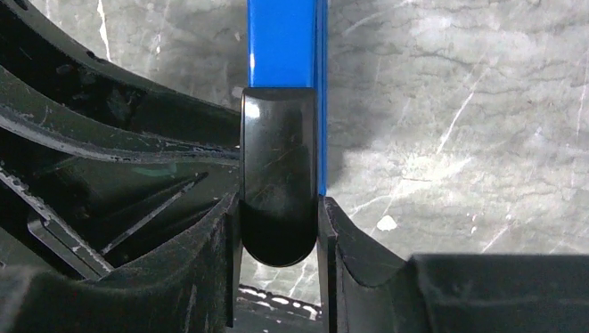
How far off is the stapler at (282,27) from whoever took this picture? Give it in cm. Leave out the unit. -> 12.9
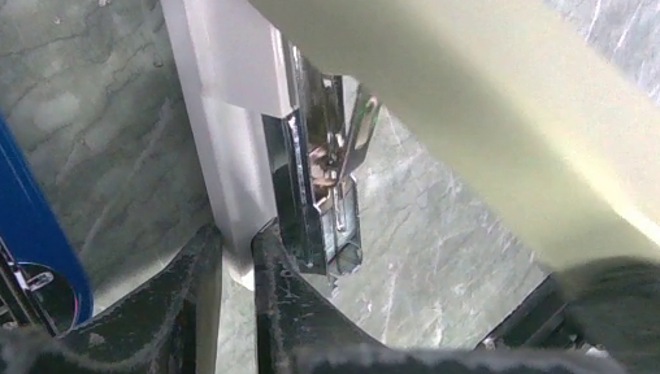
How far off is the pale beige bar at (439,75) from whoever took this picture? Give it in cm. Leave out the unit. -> 8.1
